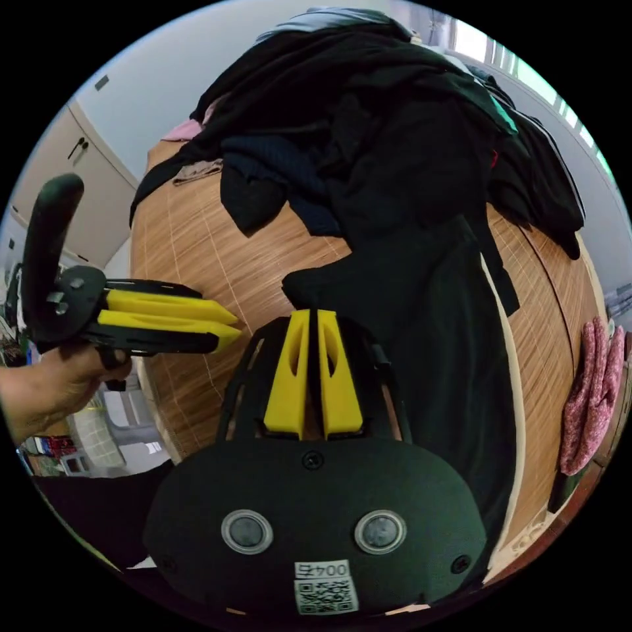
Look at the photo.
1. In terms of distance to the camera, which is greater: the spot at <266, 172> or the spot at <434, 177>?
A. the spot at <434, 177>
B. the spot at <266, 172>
B.
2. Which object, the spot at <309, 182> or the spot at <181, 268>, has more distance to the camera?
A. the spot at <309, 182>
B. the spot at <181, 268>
B.
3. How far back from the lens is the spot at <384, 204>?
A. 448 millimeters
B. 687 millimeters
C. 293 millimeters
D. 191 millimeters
D.
